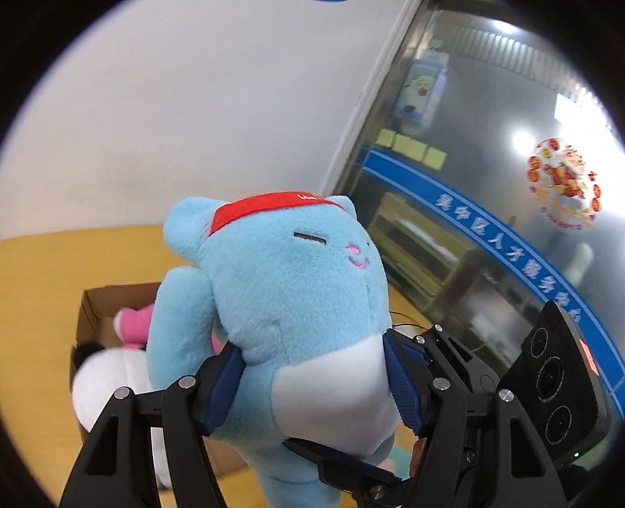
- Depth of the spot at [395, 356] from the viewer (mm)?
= 92
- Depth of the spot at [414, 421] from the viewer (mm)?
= 64
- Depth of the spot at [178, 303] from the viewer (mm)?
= 89
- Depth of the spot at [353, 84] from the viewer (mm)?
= 742
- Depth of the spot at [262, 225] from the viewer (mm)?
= 100
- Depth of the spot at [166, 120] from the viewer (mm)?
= 501
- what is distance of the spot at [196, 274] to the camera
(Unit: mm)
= 96
